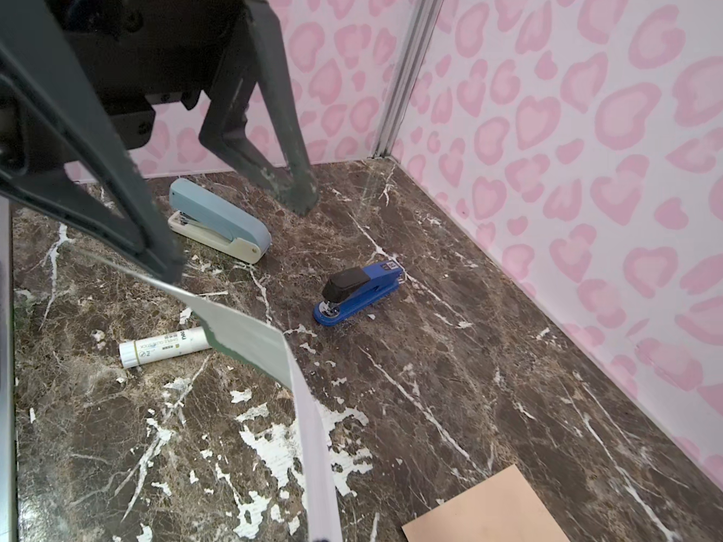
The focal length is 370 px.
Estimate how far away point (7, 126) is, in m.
0.115
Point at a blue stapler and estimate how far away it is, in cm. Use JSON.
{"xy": [357, 285], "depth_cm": 46.1}
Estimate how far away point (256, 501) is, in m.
0.338
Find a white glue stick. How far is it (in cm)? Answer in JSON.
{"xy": [144, 351], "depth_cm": 38.6}
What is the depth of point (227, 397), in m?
0.396
